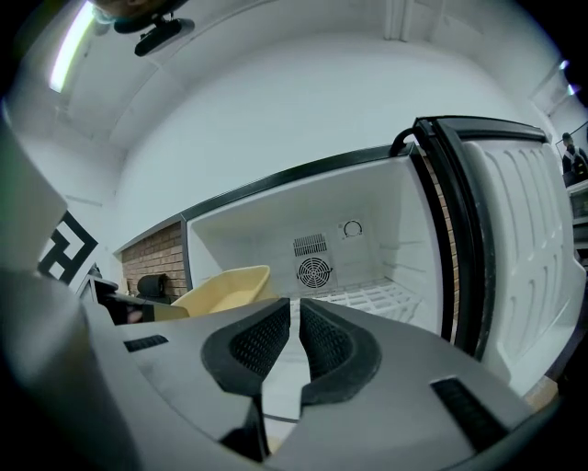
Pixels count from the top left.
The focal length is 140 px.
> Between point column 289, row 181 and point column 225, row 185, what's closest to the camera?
The closer one is point column 289, row 181.
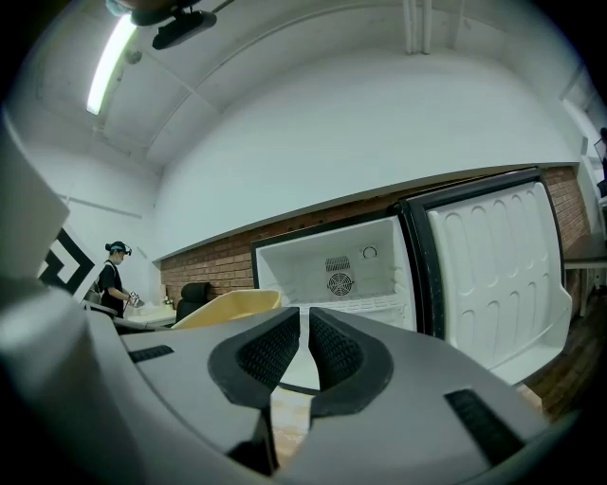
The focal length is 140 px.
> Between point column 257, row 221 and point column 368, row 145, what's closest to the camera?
The closer one is point column 368, row 145.
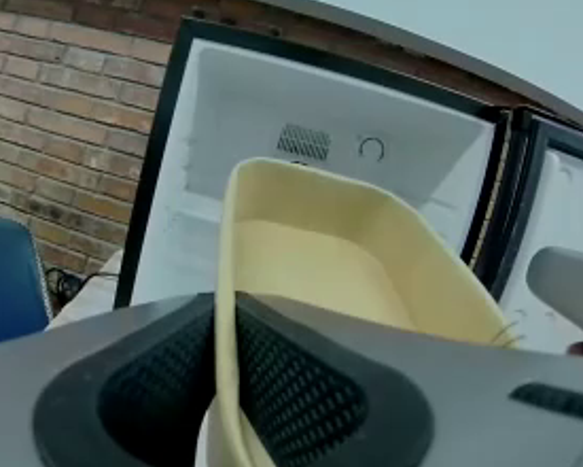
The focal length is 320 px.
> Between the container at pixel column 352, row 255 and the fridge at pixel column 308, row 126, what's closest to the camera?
The closer one is the container.
